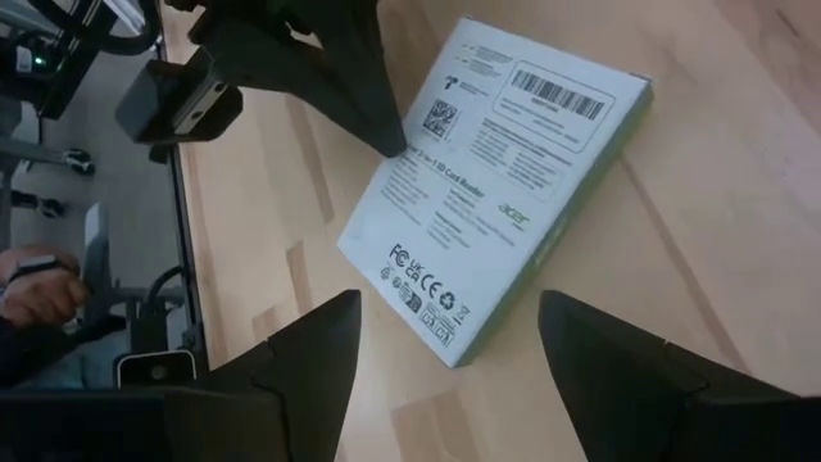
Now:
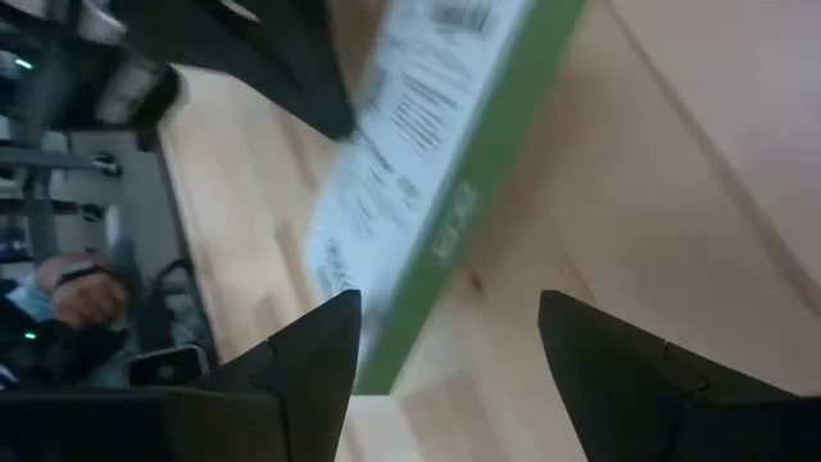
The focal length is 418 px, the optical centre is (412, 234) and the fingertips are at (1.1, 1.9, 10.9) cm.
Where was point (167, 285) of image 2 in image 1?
[163, 291]
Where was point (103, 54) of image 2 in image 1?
[177, 73]
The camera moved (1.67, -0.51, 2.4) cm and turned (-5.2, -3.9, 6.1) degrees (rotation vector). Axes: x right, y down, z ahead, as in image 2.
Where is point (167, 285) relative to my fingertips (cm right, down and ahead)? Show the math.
Same point in image 1: (163, 291)
Lens distortion: small
With the camera's turn undone = (163, 291) rotated by (5.2, 3.9, -6.1) degrees = (207, 275)
Parallax in x = 207 - 167 = 40 px
Pixels from centre = 207 - 412 = -205 px
Depth = (focal length * move right - pixels from centre * move ahead) / parallax = (418 * 1.67 - (-205) * 2.4) / 40 = (698.06 - (-492)) / 40 = 1190.06 / 40 = 29.8 cm
Right of the camera: about -17.7 cm
Down from the camera: about 3.7 cm
Offset = (right, down, depth) - fingertips = (-17.7, 3.7, 29.8) - (1.1, 1.9, 10.9) = (-18.8, 1.8, 18.9) cm
If I closed now, would that point be between the fingertips? no
